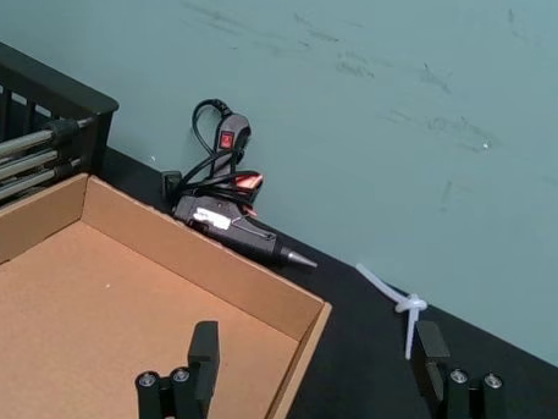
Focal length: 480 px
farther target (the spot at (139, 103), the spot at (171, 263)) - the spot at (139, 103)
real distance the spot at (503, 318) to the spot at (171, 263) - 0.281 m
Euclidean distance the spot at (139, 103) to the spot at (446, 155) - 0.279 m
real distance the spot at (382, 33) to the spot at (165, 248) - 0.225 m
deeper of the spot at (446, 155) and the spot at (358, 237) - the spot at (358, 237)
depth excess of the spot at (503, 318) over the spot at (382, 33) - 0.057 m
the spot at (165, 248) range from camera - 0.352 m
